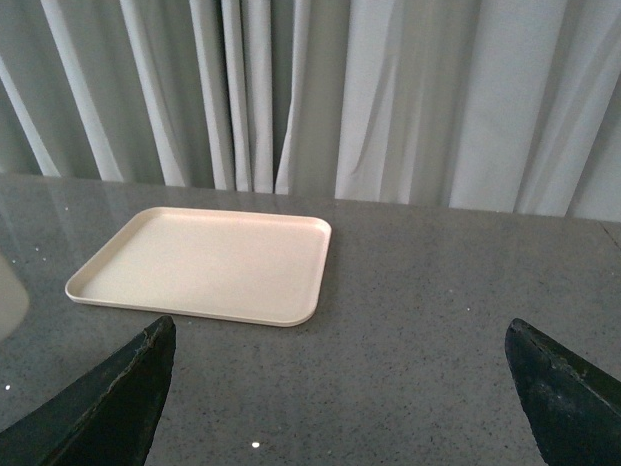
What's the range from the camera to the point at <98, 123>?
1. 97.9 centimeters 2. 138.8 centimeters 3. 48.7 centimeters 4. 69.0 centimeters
4.
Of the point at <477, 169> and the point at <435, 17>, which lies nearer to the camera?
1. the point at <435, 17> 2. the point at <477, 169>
1.
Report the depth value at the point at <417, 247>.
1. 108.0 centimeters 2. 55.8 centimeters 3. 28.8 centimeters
2.
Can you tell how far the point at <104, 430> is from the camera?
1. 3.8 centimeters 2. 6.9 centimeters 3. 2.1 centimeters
2.
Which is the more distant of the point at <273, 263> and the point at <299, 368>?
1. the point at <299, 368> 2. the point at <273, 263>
2.
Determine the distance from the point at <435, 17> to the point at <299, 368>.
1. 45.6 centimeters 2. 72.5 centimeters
1.
